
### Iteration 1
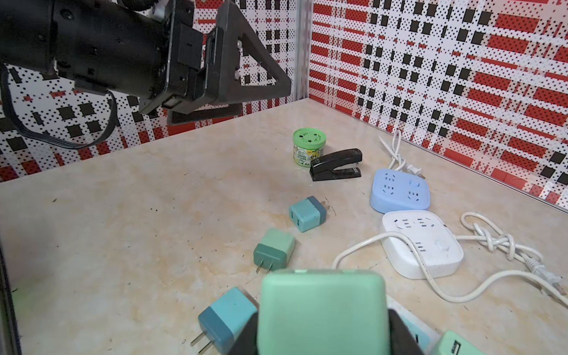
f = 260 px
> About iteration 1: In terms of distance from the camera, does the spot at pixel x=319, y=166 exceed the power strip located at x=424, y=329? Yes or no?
yes
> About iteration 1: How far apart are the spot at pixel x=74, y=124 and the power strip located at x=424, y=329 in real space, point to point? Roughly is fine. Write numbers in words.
sixty-seven centimetres

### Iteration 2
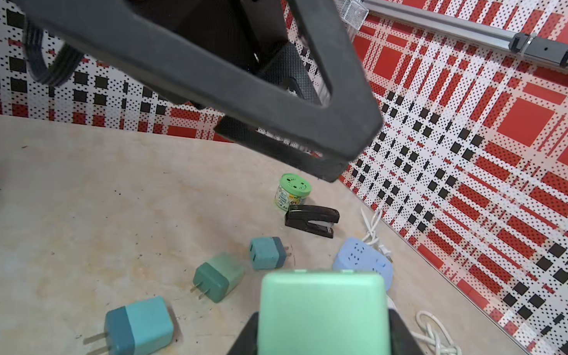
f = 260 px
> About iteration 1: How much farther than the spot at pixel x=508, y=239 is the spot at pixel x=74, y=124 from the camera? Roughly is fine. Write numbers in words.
twenty-one centimetres
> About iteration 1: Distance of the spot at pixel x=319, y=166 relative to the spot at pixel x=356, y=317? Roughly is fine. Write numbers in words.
forty-two centimetres
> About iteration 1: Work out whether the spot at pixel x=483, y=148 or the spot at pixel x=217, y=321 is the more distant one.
the spot at pixel x=483, y=148
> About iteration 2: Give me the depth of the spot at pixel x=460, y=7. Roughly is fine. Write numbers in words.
fifty-five centimetres
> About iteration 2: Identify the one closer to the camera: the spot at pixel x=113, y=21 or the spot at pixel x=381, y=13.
the spot at pixel x=113, y=21
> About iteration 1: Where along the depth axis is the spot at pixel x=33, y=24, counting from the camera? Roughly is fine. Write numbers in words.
seventeen centimetres
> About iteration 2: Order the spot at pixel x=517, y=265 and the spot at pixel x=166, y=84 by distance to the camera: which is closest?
the spot at pixel x=166, y=84
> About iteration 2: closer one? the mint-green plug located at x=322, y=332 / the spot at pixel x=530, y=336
the mint-green plug located at x=322, y=332
